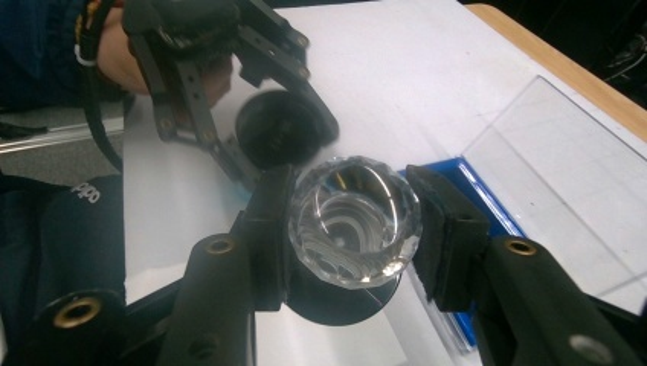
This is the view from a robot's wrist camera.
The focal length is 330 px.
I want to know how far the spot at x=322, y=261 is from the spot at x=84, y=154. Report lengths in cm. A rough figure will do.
132 centimeters
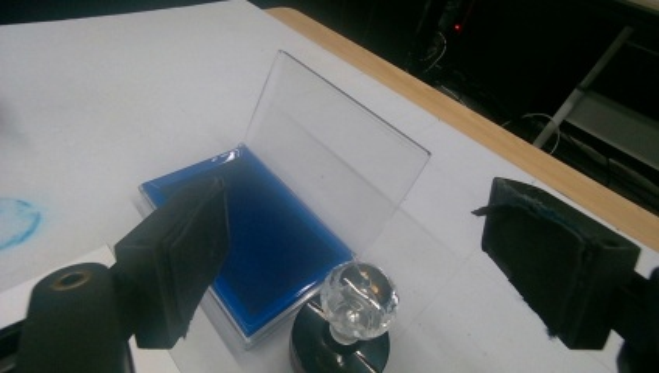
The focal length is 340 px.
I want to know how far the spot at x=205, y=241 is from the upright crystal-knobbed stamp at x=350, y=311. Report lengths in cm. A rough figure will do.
8 centimeters
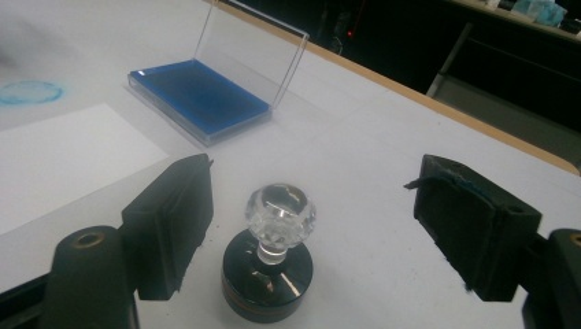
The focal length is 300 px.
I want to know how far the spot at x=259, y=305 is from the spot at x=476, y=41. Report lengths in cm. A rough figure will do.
170 centimeters
